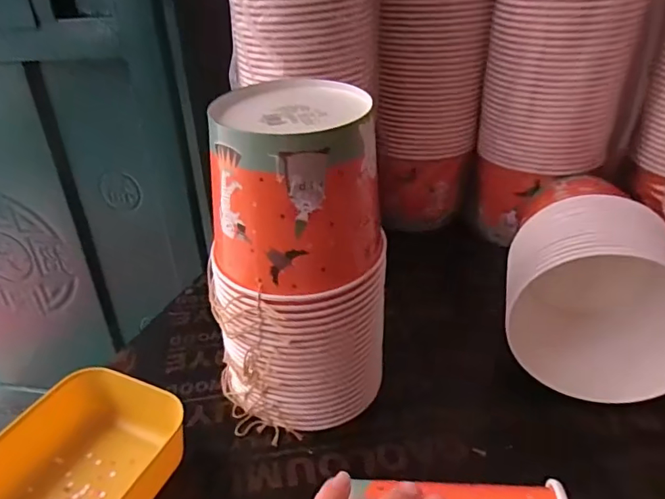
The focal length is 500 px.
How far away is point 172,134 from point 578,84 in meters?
0.509

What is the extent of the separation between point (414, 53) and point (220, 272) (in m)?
0.412

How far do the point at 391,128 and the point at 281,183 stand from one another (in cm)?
38.3

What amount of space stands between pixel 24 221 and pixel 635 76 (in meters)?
0.883

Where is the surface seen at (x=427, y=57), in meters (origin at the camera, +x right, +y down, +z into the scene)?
(0.123, -0.252, 0.672)

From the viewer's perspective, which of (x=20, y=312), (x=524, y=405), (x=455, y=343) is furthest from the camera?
(x=20, y=312)

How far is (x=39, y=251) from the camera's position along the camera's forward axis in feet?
2.658

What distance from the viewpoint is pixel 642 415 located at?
51.5 centimetres

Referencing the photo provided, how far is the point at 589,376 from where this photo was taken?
0.516 m

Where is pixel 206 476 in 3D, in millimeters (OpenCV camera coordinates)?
(-112, 201, 438)

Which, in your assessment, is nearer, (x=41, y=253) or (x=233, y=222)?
(x=233, y=222)

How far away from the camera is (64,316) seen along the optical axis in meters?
0.912

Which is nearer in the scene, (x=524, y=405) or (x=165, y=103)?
(x=524, y=405)

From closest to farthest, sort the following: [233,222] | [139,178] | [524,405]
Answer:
[233,222] → [524,405] → [139,178]

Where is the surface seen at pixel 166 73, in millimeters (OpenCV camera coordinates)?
(-211, -223, 621)

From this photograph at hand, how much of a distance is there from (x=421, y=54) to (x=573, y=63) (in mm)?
179

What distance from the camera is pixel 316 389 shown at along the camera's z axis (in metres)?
0.470

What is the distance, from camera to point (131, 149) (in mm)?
717

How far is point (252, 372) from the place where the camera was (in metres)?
0.462

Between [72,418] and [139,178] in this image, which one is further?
[139,178]

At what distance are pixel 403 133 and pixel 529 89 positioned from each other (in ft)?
0.538

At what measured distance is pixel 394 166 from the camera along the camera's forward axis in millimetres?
732

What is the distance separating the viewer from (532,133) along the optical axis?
0.664 meters
